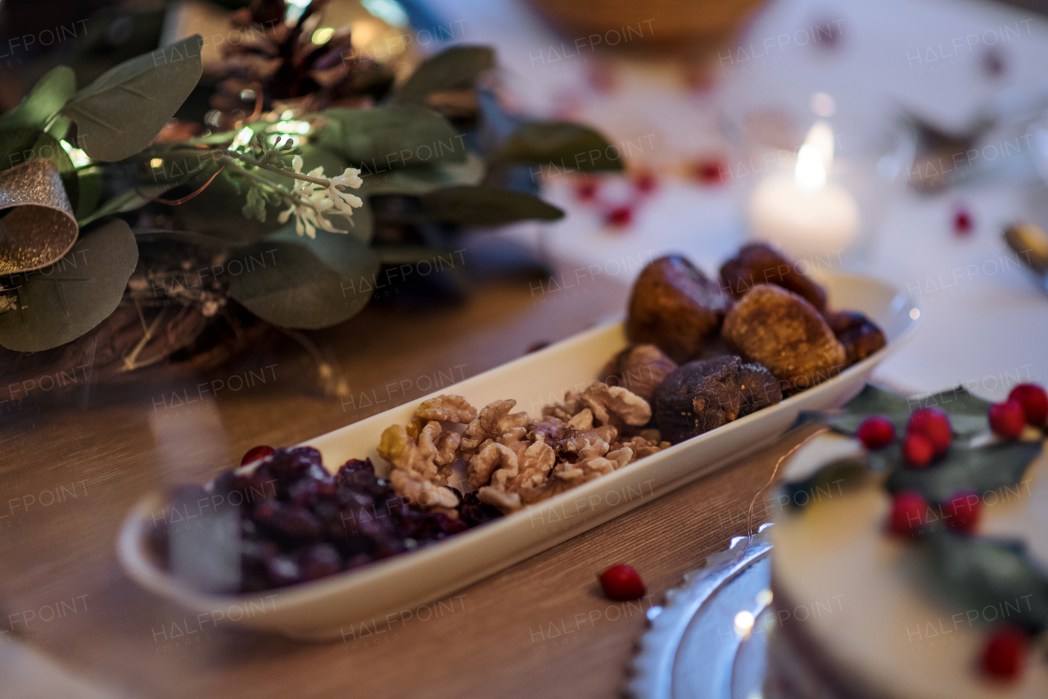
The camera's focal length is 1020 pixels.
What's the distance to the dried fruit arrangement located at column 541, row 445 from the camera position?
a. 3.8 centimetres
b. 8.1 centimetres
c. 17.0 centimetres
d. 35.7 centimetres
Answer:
d
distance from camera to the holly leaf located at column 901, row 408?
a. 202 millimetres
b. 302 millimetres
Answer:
b
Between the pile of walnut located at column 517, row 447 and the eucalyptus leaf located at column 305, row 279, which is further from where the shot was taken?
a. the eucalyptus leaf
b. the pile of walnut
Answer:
a
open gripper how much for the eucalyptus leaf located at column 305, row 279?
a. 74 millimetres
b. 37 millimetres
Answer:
b
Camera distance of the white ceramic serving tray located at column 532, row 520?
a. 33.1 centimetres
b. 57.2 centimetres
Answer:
a
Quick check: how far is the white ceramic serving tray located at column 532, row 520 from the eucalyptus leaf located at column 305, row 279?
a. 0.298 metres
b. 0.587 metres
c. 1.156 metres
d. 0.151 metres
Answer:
d
